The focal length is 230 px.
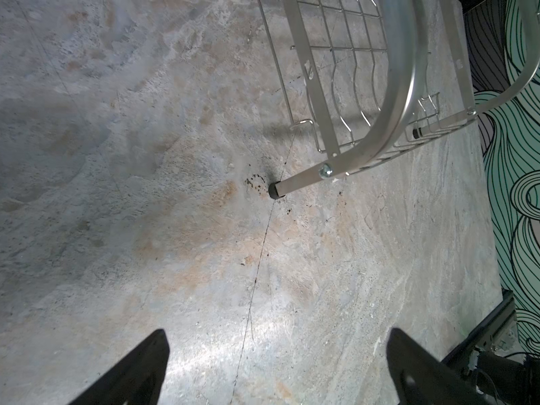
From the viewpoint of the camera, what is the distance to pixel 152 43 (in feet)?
0.610

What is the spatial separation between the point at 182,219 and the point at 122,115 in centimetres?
8.1

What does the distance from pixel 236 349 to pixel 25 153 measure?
193 millimetres

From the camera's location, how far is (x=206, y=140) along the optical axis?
0.653ft

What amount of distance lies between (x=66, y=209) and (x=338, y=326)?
0.264 m

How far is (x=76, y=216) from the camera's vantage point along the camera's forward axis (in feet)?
0.494

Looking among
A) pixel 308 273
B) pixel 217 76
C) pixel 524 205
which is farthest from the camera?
pixel 524 205

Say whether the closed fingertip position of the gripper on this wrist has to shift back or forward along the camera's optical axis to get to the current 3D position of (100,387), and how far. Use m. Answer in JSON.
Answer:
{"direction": "back", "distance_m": 0.029}

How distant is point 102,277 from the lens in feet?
0.504

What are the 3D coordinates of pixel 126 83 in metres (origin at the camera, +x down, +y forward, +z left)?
(-0.082, 0.173, 0.105)

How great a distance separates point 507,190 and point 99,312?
2.762ft

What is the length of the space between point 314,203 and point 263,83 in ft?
0.422

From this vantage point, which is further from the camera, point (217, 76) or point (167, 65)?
point (217, 76)

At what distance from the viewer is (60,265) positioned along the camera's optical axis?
14.4cm

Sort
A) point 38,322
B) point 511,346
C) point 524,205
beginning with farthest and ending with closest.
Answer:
point 524,205 → point 511,346 → point 38,322

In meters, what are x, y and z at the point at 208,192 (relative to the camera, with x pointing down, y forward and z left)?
(-0.007, 0.195, 0.051)

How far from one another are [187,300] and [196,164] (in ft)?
0.334

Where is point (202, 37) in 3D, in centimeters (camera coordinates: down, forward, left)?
(-13.6, 20.7, 5.9)

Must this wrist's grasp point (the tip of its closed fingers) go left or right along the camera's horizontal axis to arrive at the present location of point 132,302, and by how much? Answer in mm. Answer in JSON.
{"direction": "left", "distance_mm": 98}

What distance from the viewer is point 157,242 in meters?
0.172

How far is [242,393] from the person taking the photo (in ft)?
0.625

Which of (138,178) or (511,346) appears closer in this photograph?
(138,178)

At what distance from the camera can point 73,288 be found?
0.146 meters

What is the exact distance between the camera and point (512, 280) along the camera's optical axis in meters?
0.566

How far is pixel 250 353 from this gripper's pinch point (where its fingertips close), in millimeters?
128

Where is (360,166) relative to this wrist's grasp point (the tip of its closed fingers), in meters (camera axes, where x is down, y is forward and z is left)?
(-0.073, 0.042, -0.052)
